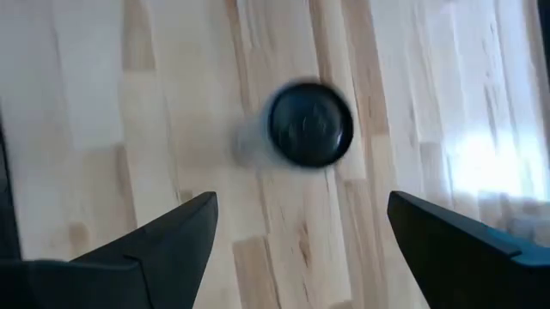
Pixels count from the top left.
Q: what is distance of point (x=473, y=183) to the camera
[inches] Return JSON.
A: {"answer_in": 15.8}
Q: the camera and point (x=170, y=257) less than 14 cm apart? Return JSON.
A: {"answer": true}
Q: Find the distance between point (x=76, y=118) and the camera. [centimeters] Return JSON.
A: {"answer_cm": 26.1}
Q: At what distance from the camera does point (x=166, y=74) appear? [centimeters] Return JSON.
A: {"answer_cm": 28.7}
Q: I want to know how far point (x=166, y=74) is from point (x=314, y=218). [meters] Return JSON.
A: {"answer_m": 0.228}
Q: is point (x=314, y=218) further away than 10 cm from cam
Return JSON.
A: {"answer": true}
